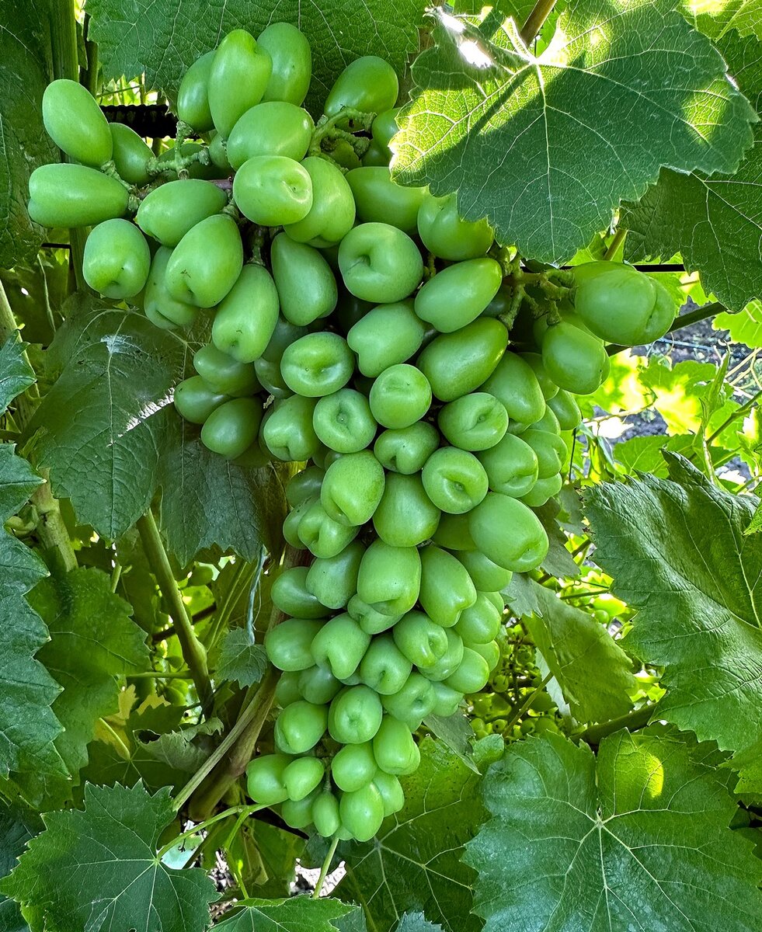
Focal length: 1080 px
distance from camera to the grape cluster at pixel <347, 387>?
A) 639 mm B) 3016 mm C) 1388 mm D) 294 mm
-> D
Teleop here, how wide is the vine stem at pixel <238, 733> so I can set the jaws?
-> 10 mm
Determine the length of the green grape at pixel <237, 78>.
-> 27 mm
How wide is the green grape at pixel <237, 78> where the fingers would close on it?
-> 15 mm
